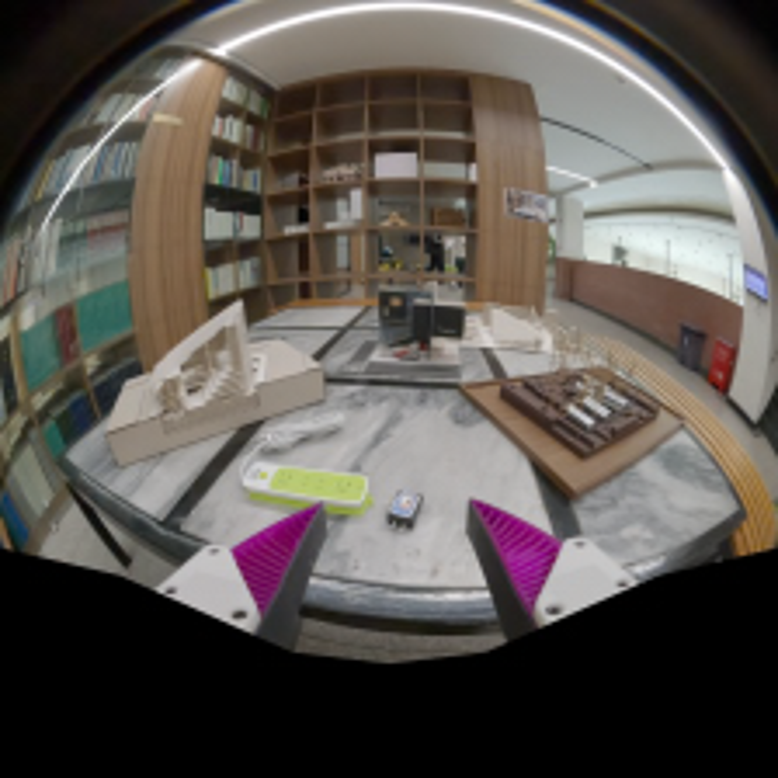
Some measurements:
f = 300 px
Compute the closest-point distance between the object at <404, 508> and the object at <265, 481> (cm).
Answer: approximately 3 cm
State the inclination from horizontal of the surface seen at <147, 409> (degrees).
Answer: approximately 2°
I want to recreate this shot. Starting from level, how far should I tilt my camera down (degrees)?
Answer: approximately 25°
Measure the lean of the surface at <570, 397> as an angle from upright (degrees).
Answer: approximately 89°
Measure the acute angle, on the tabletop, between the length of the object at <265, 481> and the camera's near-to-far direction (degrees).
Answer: approximately 83°
